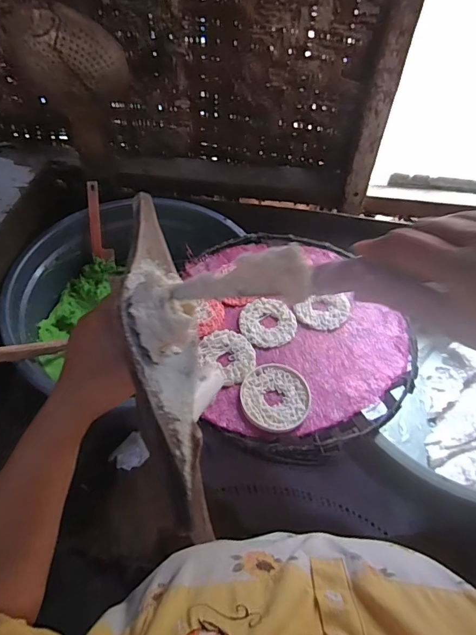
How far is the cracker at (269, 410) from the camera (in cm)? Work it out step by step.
Endpoints: (239, 398), (311, 398)
True size ≈ 9.0 cm
Size in the image = 311 − 239 = 72 px
Focal length ≈ 430 px
Depth = focal length × true size ÷ size in the image = 430 × 9.0 ÷ 72 = 53.8 cm
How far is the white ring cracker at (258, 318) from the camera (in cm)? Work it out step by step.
Endpoints: (238, 323), (297, 323)
True size ≈ 8.5 cm
Size in the image = 297 − 238 = 59 px
Depth = focal length × true size ÷ size in the image = 430 × 8.5 ÷ 59 = 61.9 cm
